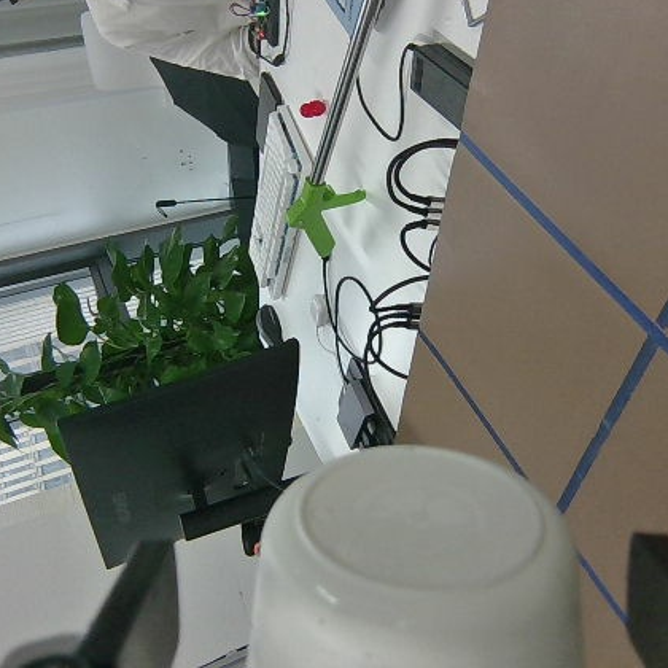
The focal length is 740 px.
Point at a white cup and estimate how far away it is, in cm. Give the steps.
Position in the image: (412, 555)
Edge pixels: (261, 556), (574, 556)
Span in pixels = 574 − 261 = 313 px
Physical span ≈ 5.4 cm
Depth = focal length × physical span ÷ span in pixels = 740 × 5.4 ÷ 313 = 12.8 cm
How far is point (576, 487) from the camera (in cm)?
59.2
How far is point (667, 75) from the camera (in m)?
0.411
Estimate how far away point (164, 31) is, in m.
1.465
